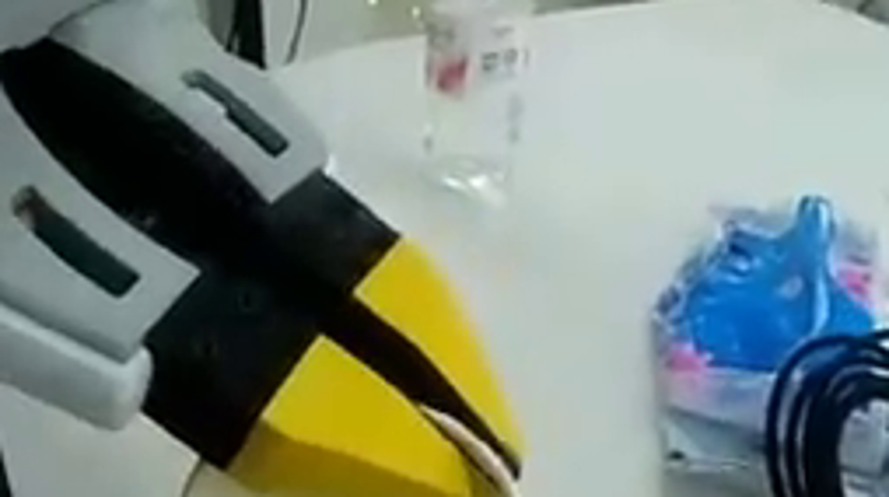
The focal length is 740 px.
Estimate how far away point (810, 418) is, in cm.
24.2
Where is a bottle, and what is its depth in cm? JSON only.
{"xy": [477, 15], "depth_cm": 38.4}
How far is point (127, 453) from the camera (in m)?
0.27
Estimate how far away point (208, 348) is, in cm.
11.1
